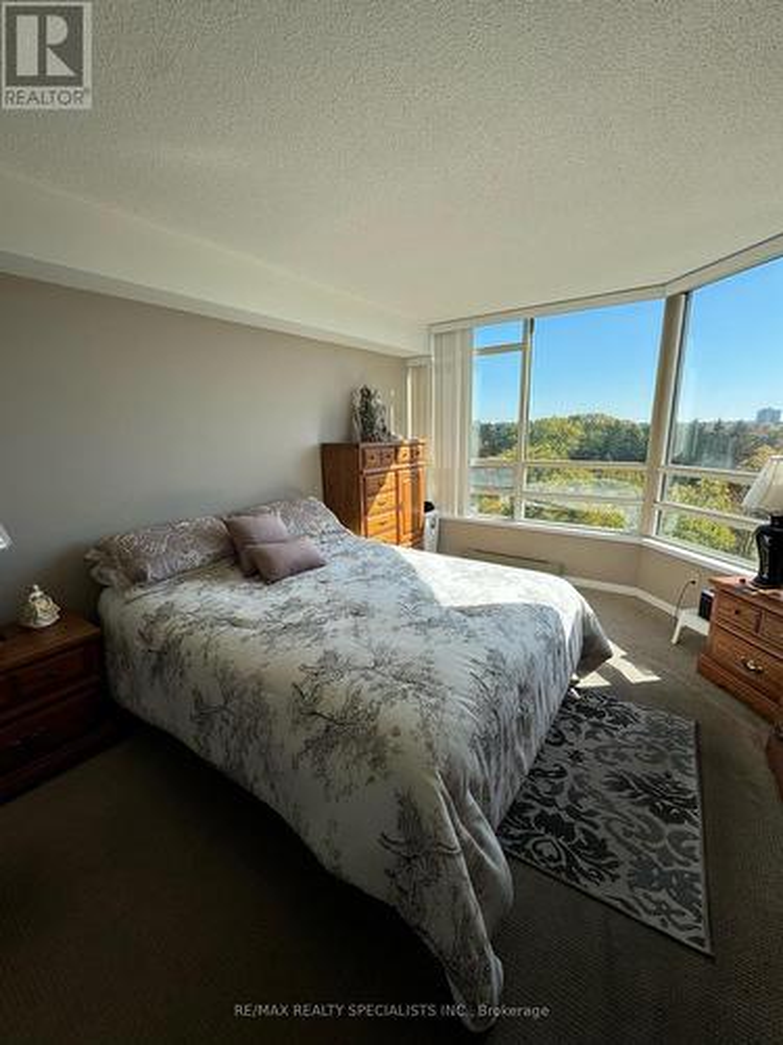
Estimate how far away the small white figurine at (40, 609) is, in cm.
205.5
